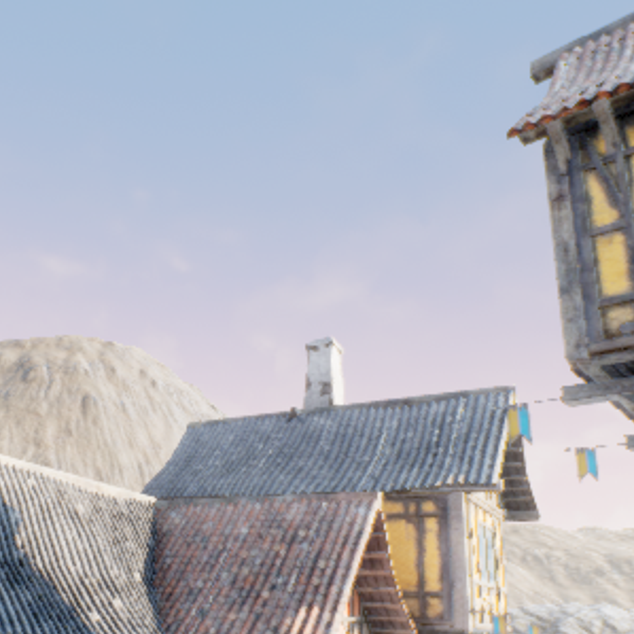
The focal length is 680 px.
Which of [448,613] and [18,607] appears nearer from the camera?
[18,607]

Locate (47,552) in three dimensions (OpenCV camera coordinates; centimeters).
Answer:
(-470, 414, 1082)

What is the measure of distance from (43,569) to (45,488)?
2174 millimetres

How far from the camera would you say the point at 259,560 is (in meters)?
12.7

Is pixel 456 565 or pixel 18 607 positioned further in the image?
pixel 456 565

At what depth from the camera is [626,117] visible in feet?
30.3

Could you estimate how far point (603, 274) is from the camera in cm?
866

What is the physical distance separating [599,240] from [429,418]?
418 inches

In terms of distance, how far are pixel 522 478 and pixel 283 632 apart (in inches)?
408

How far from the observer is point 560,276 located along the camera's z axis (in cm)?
897

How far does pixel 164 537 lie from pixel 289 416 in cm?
723

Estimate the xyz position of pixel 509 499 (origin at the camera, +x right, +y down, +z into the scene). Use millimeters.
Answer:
(5101, 5183, 19795)

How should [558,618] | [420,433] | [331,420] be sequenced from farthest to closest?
1. [558,618]
2. [331,420]
3. [420,433]

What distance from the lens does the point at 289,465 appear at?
743 inches

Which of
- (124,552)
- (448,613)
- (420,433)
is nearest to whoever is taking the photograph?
(124,552)

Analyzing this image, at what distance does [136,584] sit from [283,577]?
9.46ft

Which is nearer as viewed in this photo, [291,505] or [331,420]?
[291,505]

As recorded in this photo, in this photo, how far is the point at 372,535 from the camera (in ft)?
45.0

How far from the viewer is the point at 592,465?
11450 mm

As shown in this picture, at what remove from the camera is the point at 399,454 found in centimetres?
1791

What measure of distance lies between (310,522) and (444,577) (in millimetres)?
4115

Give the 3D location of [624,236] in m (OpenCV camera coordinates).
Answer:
(3.31, -0.81, 8.70)

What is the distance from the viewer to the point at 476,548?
16671mm
